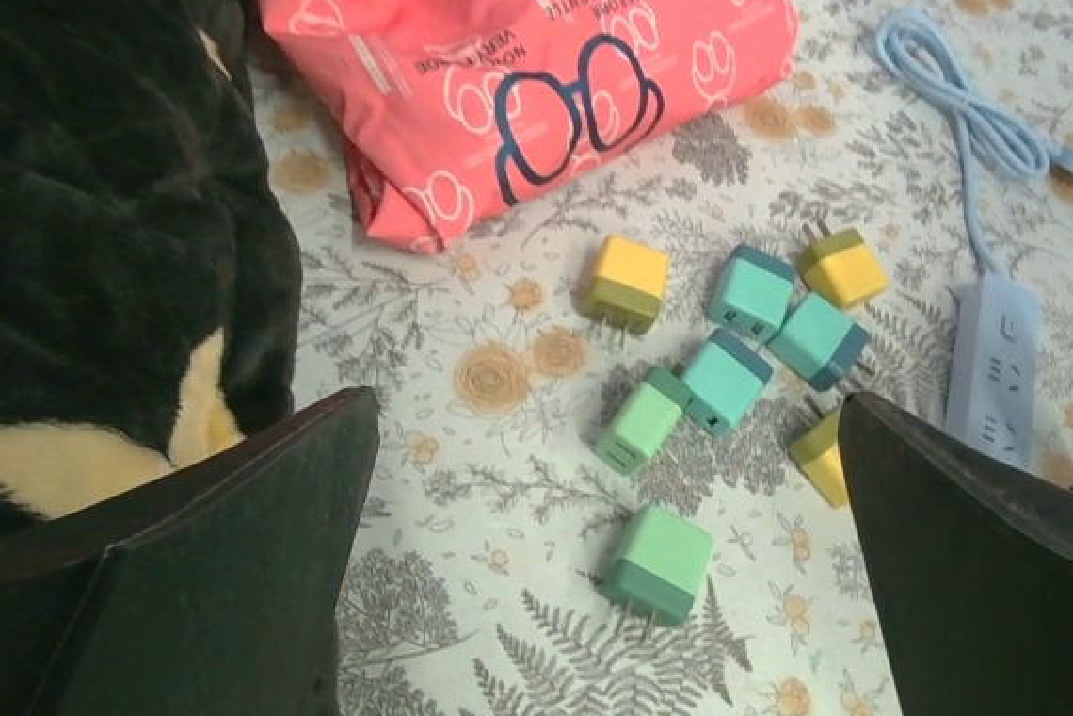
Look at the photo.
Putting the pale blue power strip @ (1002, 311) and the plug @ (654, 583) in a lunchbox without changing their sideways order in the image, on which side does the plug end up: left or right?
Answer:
left
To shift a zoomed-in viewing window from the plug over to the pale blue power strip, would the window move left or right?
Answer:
right
